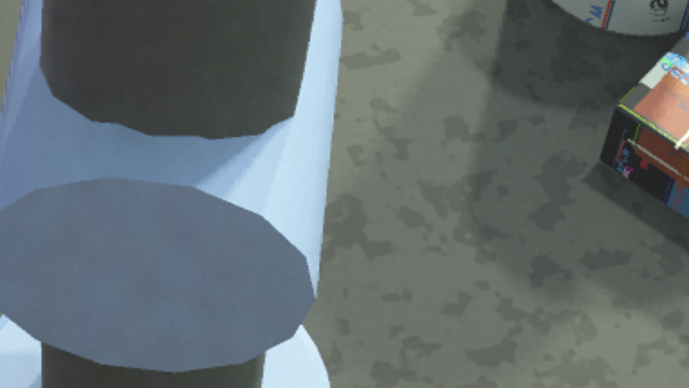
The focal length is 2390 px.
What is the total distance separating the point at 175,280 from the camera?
53.0 centimetres

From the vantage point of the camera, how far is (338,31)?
57.2 cm

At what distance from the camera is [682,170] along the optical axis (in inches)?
28.82

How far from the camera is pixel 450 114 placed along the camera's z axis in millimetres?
762

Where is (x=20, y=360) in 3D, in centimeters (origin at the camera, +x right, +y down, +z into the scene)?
(-8.7, 4.5, 65.4)

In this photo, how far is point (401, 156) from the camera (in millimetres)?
750

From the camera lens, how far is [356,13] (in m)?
0.783

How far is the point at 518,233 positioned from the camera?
737 mm

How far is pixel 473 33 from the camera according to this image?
2.568 feet

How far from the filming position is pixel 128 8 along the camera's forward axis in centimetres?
47.8

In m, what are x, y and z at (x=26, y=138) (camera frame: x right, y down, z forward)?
(-0.069, -0.012, 0.520)
